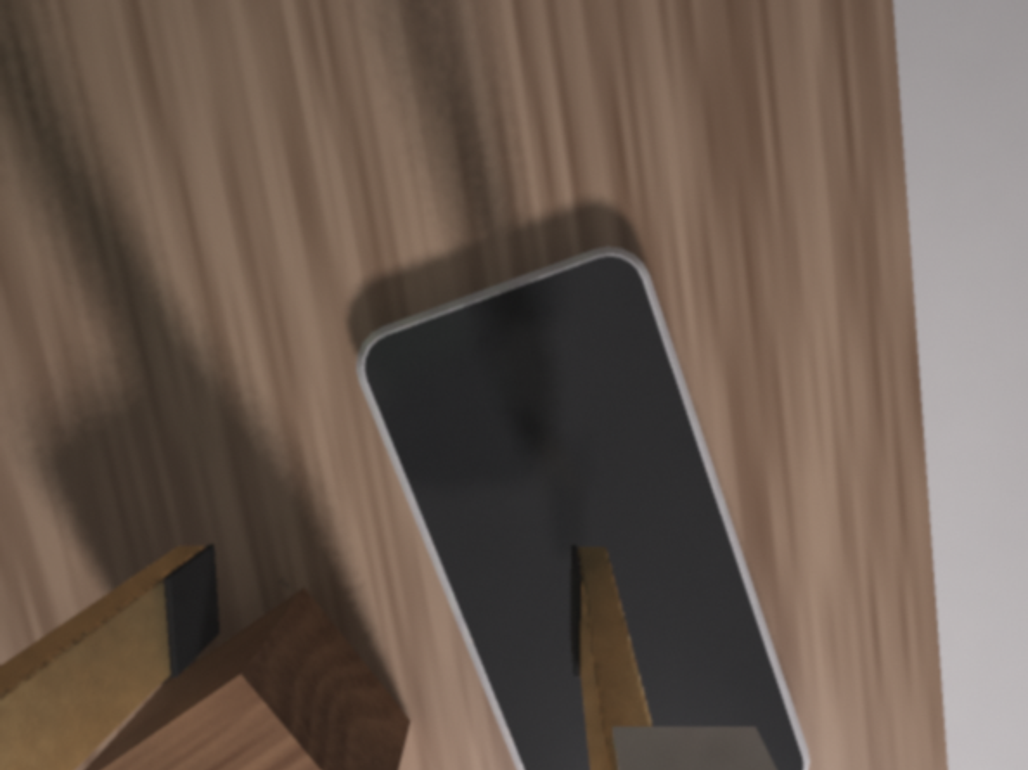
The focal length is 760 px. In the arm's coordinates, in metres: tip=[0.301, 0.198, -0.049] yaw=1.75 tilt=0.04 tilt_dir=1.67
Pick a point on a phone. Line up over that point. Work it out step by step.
Phone: pixel (552, 464)
Spot straight below the gripper: (414, 542)
Error right in the image ≈ 0.032 m
Error up in the image ≈ 0.021 m
Image right, in the arm's axes = (cos(yaw), sin(yaw)) = (cos(1.75), sin(1.75)) = (-0.178, 0.984)
Image up, in the arm's axes = (-sin(yaw), cos(yaw)) = (-0.984, -0.178)
Move = error right · image right + error up · image up = 0.032 · (-0.178, 0.984) + 0.021 · (-0.984, -0.178) = (-0.026, 0.028) m
Goal = tip + move = (0.301, 0.198) + (-0.026, 0.028) = (0.275, 0.226) m
Length of the move = √((-0.026)² + 0.028²) = 0.038 m
Lined up before the move (within 0.02 m)? 0.038 ≥ 0.02, so no
